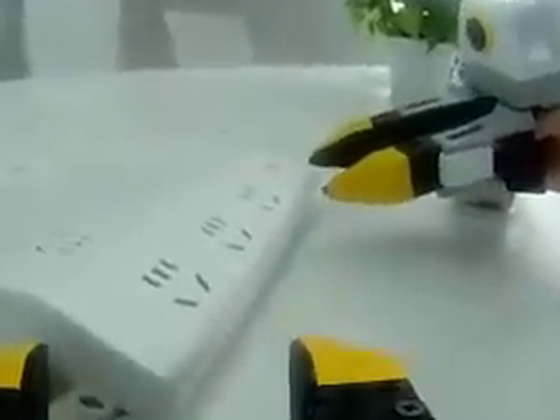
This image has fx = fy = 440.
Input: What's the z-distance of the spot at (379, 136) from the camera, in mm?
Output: 280 mm
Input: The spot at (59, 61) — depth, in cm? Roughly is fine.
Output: 223 cm
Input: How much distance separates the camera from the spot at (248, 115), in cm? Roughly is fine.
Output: 58 cm
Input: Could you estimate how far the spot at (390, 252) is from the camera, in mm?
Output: 254 mm
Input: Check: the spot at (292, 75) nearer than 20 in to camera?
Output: Nope
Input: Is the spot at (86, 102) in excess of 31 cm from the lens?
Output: Yep
